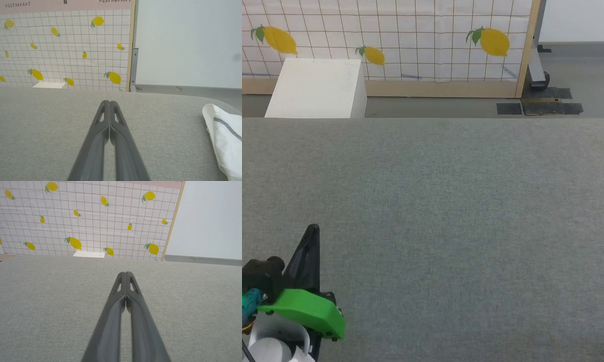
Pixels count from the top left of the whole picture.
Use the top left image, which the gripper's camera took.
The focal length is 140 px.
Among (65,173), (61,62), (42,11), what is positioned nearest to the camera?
(65,173)

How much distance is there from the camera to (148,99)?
41.3 centimetres

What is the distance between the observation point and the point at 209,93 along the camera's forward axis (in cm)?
117.0

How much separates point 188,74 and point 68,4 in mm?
951

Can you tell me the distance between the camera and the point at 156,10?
904 mm

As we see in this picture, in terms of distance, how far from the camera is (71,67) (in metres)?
0.928

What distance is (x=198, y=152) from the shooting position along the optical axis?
0.253m

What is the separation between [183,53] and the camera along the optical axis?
102.6 centimetres

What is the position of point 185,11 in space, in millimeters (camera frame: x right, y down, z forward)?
(404, -498, 901)

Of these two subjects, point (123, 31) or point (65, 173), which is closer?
point (65, 173)

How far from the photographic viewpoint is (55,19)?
78.6 centimetres

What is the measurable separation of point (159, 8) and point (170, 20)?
10.3 cm

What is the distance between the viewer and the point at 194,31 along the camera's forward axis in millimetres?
957

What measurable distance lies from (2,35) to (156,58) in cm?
109.7

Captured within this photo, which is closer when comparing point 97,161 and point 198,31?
point 97,161

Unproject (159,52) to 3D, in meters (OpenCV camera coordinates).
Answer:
(0.274, -0.277, 1.028)

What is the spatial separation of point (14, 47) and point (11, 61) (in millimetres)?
113
